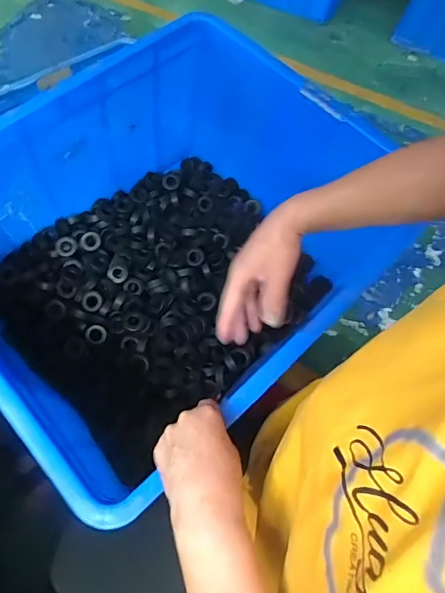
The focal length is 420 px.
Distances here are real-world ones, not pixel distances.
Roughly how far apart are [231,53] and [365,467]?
0.638 metres

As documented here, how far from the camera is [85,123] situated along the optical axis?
0.658 m

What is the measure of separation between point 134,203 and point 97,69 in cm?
26.9

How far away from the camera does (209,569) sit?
32.4 cm

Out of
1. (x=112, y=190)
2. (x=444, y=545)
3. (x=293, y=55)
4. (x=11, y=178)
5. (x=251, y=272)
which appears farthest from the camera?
(x=293, y=55)

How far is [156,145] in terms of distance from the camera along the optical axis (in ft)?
2.835

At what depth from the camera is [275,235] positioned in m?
0.455

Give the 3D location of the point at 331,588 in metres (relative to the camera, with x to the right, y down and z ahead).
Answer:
(0.060, 0.166, 0.270)

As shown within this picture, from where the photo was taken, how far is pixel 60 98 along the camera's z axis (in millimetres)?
556

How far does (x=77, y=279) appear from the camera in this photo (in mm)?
732

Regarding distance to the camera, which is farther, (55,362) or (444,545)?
(55,362)

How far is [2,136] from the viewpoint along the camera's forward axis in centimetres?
53.5

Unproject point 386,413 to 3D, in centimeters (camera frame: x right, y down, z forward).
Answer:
(9.9, 7.1, 28.5)

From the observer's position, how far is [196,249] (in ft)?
2.707

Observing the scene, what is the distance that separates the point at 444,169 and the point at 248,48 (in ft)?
1.297

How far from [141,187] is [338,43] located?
5.300ft

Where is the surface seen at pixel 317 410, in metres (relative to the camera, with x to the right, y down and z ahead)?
(0.070, 0.085, 0.344)

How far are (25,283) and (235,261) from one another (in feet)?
1.373

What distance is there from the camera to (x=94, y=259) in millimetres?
763

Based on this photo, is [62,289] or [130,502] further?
[62,289]

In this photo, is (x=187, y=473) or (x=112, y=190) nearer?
(x=187, y=473)

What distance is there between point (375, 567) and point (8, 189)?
0.665 m

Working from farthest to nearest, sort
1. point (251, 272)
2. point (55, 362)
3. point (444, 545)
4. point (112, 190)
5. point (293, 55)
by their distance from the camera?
point (293, 55)
point (112, 190)
point (55, 362)
point (251, 272)
point (444, 545)
